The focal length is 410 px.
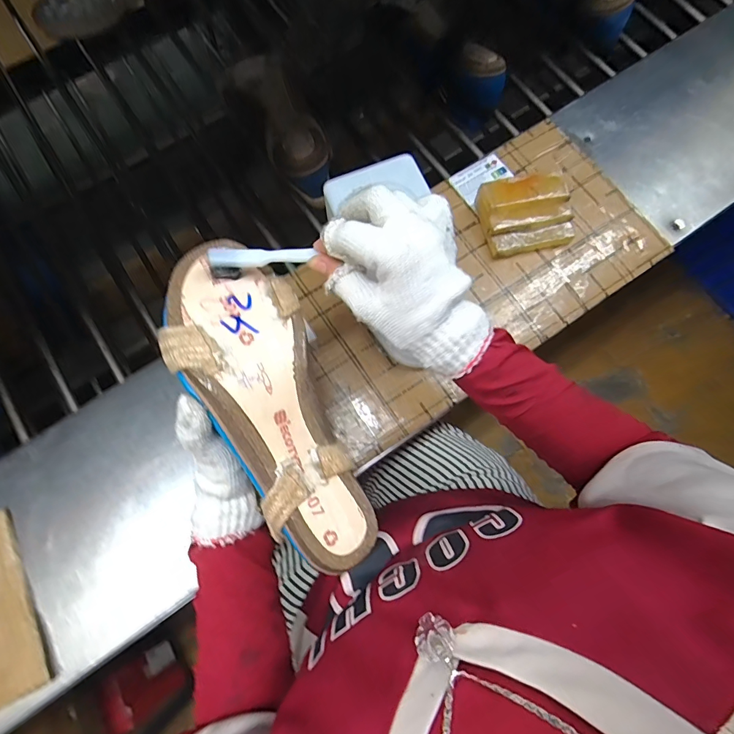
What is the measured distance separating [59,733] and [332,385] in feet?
2.51

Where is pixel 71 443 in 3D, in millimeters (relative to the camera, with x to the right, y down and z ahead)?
(-322, 84, 443)

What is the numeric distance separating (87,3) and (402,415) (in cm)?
80.4

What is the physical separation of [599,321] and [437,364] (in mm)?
1332

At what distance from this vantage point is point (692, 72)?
565mm

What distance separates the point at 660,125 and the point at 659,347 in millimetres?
1074

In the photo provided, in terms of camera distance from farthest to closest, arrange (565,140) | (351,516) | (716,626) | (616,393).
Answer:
(616,393), (565,140), (351,516), (716,626)

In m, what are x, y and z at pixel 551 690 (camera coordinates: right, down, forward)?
(0.072, 0.125, 0.157)

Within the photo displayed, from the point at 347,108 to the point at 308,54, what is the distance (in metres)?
0.18

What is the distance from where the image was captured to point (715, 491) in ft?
0.80

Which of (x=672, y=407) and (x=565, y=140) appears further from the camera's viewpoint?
(x=672, y=407)

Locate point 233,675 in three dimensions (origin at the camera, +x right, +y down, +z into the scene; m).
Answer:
(-0.105, 0.243, 0.320)

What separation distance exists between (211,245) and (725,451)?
71.43 inches

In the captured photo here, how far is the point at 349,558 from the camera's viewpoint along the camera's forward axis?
0.940 feet

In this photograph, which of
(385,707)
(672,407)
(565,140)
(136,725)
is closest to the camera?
(385,707)

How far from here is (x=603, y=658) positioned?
0.16m

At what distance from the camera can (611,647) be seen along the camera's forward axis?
6.54 inches

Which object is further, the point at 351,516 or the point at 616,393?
the point at 616,393

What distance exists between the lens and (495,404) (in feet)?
1.06

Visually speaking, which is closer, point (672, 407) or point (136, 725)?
point (136, 725)

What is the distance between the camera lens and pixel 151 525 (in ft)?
1.37

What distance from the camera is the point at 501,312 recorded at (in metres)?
0.47

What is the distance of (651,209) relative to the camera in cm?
52.3
